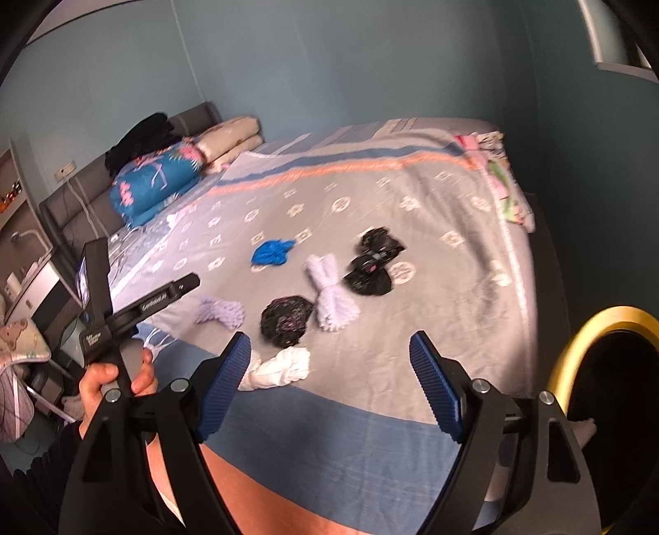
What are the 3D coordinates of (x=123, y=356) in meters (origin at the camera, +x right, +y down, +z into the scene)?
(-0.204, 0.088, 0.174)

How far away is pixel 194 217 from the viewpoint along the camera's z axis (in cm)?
83.9

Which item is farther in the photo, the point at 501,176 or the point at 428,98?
the point at 428,98

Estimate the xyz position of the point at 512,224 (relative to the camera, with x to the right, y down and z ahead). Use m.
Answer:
(0.358, -0.083, 0.400)

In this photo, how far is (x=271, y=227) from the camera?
62.4 cm

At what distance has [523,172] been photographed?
1169mm

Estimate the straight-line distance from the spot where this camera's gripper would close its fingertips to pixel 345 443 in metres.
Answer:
0.170

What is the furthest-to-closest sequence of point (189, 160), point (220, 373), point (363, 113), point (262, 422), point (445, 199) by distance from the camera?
point (363, 113)
point (189, 160)
point (445, 199)
point (262, 422)
point (220, 373)

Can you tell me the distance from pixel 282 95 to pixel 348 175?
1466mm

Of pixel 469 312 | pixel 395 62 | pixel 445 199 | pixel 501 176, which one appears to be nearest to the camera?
pixel 469 312

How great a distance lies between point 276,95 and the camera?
5.307 ft

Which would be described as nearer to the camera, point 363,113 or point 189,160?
point 189,160

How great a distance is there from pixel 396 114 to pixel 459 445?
5.529ft

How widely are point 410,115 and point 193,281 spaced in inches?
62.54

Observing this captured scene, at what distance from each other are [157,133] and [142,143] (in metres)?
0.127

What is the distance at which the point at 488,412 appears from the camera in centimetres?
6.2

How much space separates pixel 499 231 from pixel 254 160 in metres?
1.055

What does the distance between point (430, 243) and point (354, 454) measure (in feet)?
1.134

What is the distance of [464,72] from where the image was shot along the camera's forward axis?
3.157 ft

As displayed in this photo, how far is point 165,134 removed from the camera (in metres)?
1.240

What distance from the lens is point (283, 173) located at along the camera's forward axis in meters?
0.870

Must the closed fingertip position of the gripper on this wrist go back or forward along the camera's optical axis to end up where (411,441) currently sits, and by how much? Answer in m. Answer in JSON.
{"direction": "forward", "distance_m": 0.069}

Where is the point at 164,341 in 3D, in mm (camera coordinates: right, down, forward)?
(-329, 147, 404)

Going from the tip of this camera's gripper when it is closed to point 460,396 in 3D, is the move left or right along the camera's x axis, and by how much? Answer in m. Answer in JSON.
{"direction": "right", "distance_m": 0.045}

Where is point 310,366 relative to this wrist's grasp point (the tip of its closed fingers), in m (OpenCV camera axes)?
(-0.028, 0.090, 0.178)

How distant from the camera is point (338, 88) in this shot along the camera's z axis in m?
1.402

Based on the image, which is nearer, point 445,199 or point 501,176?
point 445,199
